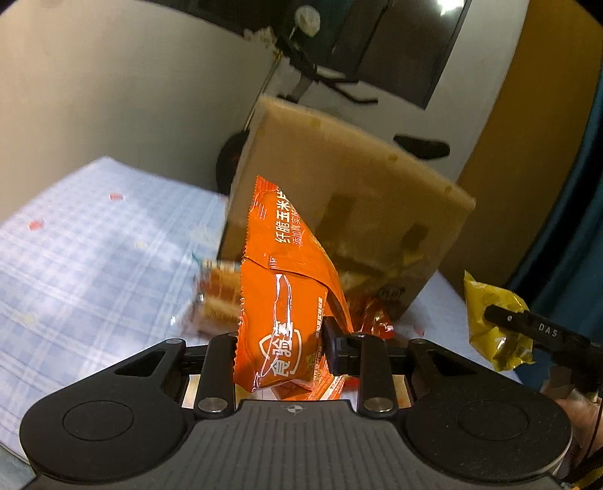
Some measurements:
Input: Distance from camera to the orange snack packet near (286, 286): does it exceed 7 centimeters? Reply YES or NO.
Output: YES.
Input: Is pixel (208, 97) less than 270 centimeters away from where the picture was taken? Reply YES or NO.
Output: YES.
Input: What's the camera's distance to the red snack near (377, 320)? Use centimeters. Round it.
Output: Looks like 30 centimeters.
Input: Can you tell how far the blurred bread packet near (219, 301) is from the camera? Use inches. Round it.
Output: Roughly 9 inches from the viewpoint.
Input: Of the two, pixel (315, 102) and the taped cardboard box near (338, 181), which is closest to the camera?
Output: The taped cardboard box near (338, 181), I think.
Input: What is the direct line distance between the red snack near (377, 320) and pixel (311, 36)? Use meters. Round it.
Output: It comes to 1.59 meters.
